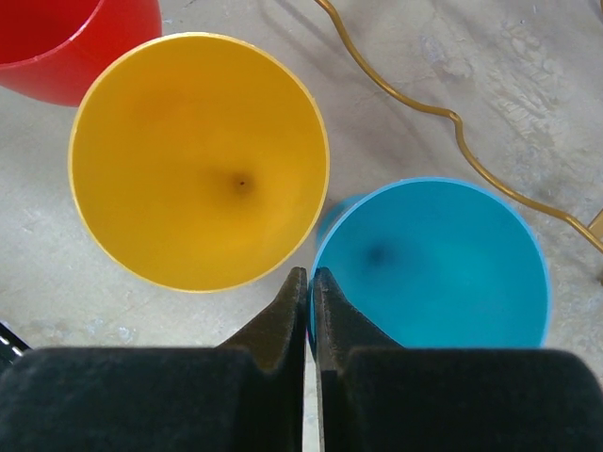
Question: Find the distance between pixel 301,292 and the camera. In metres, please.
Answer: 0.12

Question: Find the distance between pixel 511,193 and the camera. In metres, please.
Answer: 0.28

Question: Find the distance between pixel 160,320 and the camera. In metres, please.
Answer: 0.30

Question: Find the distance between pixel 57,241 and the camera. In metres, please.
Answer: 0.30

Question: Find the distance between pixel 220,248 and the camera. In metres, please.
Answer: 0.18

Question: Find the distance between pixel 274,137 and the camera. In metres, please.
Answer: 0.18

